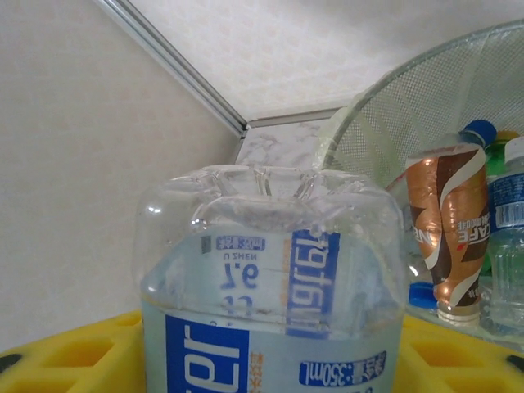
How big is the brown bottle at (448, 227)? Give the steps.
Real size ~ 15.5 cm
Edges: (444, 147), (454, 321)
Size in the image = sqrt((454 - 444)**2 + (321 - 147)**2) = 174 px
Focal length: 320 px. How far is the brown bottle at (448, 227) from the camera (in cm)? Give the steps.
Depth = focal length * real size / size in the image = 320 * 15.5 / 174 = 28.5 cm
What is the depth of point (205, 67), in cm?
78.4
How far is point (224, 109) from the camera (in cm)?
90.0
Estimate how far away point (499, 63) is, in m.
0.289
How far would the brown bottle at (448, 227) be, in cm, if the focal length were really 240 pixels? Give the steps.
Depth = focal length * real size / size in the image = 240 * 15.5 / 174 = 21.4 cm
